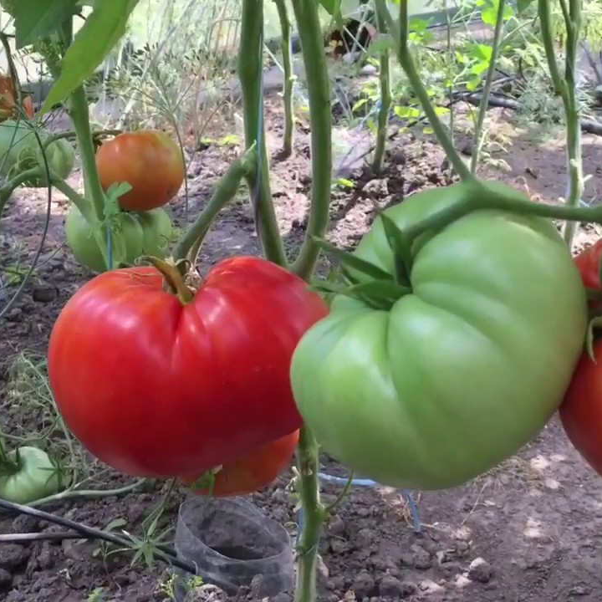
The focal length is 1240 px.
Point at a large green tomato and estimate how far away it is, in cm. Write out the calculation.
Location: (445, 349)
Edges: (336, 458), (561, 238)
Span in the image = sqrt((561 - 336)^2 + (458 - 238)^2) = 315 px
Real span ≈ 10.1 cm
Distance = focal length * real span / span in the image = 1240 * 10.1 / 315 = 39.8 cm
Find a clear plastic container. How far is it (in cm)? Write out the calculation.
Location: (236, 544)
Edges: (180, 511), (294, 579)
Span in the image = sqrt((294 - 180)^2 + (579 - 511)^2) = 133 px
Real span ≈ 9.2 cm
Distance = focal length * real span / span in the image = 1240 * 9.2 / 133 = 85.8 cm
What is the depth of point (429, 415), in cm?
39.2
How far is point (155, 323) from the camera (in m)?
0.48
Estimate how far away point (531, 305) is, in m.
0.39
